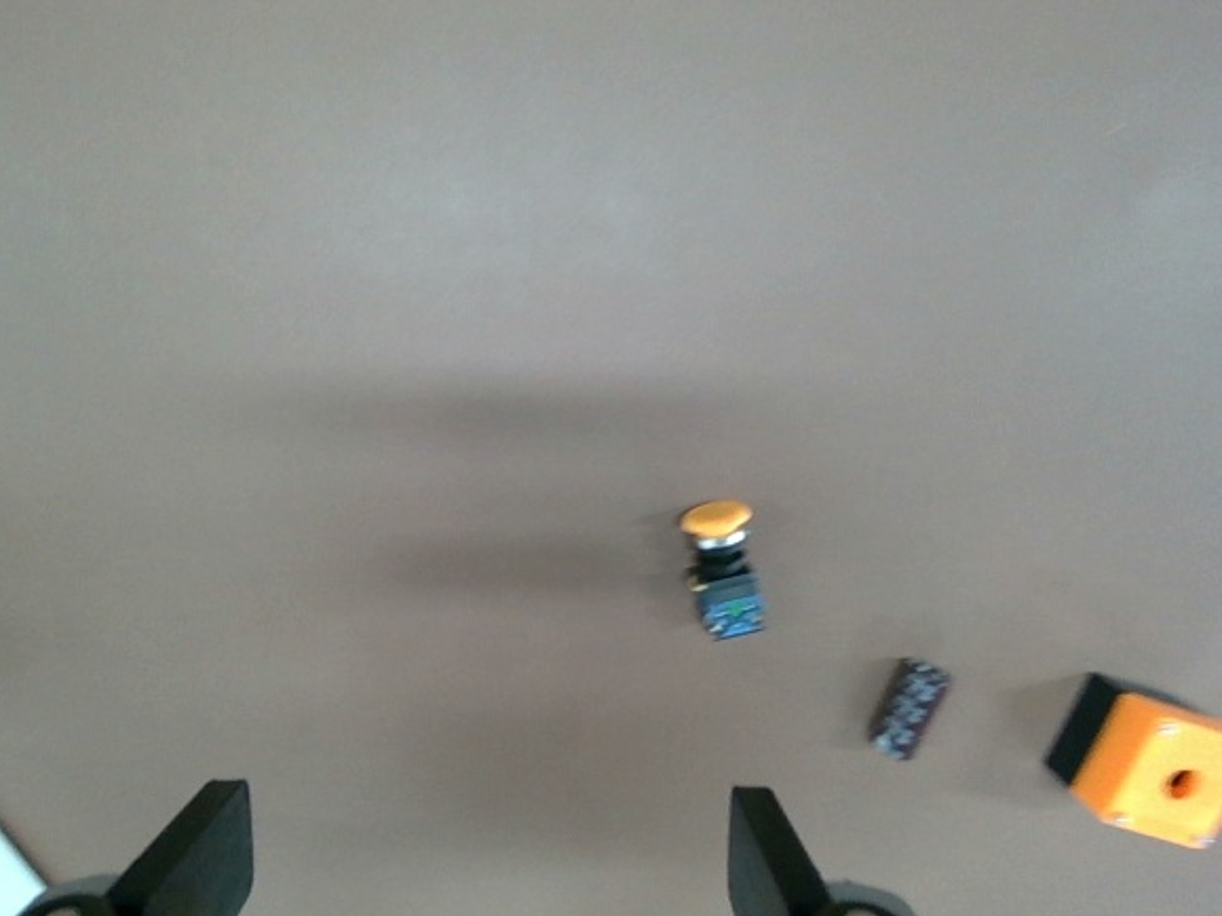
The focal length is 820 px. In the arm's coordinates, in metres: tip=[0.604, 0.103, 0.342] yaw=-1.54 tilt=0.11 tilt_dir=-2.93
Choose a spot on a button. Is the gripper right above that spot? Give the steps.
Button: at (722, 564)
Going straight down, the gripper lands at: (515, 479)
Offset right in the picture: about 0.124 m
Offset up in the picture: about -0.050 m
Picture right, in the arm's axes = (cos(yaw), sin(yaw)) = (cos(-1.54), sin(-1.54)) = (0.031, -1.000)
Picture up, in the arm's axes = (-sin(yaw), cos(yaw)) = (1.000, 0.031)
Move = offset right * picture right + offset up * picture up = 0.124 * (0.031, -1.000) + (-0.050) * (1.000, 0.031) = (-0.046, -0.126) m
New position = tip + move = (0.604, 0.103) + (-0.046, -0.126) = (0.558, -0.023) m
Length of the move = sqrt((-0.046)^2 + (-0.126)^2) = 0.134 m
Lined up (within 0.02 m)? 0.134 >= 0.02, so no
